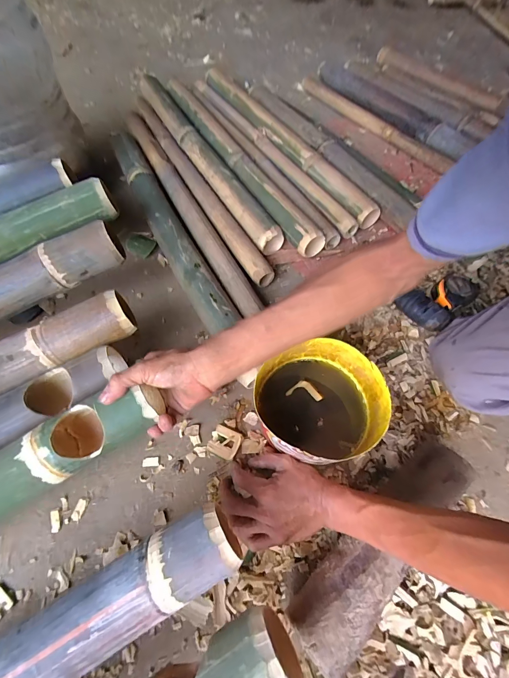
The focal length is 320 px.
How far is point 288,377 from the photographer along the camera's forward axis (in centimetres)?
51.6

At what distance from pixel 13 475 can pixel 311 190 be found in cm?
63.0

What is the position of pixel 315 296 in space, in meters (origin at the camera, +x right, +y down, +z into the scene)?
(0.064, -0.044, 0.335)

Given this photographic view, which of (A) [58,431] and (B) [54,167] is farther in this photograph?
(B) [54,167]

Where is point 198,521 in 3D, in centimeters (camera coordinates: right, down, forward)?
(-5.0, 16.3, 28.6)

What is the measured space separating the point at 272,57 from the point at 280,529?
1.111 metres

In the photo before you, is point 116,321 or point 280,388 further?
point 280,388

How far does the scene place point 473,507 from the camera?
0.409 metres

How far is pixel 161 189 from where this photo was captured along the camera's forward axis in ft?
2.008

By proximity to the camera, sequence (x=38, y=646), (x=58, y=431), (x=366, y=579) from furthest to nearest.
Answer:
(x=58, y=431), (x=366, y=579), (x=38, y=646)

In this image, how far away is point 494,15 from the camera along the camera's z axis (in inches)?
38.14

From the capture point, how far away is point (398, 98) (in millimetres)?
748

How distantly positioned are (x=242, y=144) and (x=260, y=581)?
75.8cm

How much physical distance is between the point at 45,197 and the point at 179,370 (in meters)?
0.381

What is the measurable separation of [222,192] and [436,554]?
61.3cm

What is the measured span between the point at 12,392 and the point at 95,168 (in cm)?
53.8

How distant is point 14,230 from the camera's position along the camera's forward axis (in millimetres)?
474

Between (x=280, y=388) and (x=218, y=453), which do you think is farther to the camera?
(x=280, y=388)

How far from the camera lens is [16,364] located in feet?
1.241

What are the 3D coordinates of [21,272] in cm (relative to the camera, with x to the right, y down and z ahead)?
(-30.1, -8.6, 41.2)

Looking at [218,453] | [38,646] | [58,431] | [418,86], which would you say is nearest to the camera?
[38,646]

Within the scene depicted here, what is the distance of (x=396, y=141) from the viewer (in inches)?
27.96

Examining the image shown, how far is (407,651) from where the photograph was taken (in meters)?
0.342
